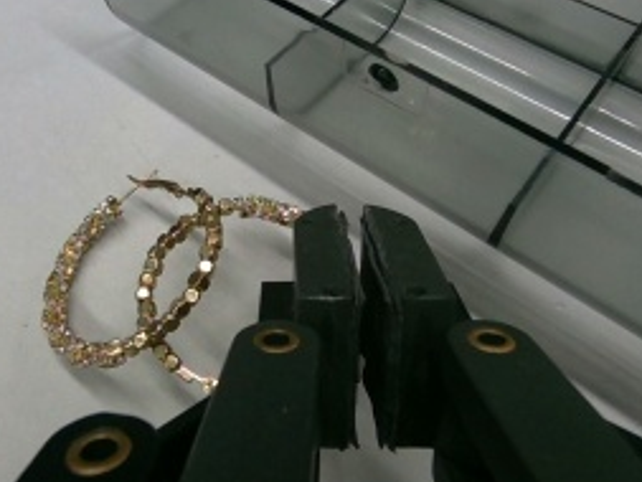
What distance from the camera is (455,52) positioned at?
5.86 inches

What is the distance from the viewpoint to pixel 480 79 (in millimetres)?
144

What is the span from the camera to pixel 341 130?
4.69 inches

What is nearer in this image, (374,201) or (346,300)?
(346,300)

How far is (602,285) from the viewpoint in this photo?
0.333 feet

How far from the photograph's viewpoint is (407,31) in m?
0.153

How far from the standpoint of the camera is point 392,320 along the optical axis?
7.6cm

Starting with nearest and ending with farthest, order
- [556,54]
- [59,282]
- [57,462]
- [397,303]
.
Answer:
[57,462]
[397,303]
[59,282]
[556,54]

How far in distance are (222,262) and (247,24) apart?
0.165 feet

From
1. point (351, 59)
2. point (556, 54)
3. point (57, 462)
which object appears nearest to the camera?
point (57, 462)

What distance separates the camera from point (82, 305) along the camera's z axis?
0.387ft

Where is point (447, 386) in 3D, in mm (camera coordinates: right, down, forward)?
(16, 18, 69)

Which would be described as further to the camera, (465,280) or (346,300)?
(465,280)

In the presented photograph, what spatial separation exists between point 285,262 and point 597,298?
0.061 metres

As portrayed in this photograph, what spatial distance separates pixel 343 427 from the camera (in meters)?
0.081

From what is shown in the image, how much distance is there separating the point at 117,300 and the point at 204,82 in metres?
0.066

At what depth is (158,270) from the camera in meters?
0.121

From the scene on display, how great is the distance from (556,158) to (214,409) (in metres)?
0.061

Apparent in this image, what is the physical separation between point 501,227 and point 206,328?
2.48 inches

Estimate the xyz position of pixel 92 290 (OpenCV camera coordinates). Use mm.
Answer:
(-50, 11, 120)

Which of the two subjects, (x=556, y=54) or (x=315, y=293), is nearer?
(x=315, y=293)

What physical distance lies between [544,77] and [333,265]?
9.4cm

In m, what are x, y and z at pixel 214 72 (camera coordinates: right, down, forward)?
(-0.027, -0.043, 0.138)
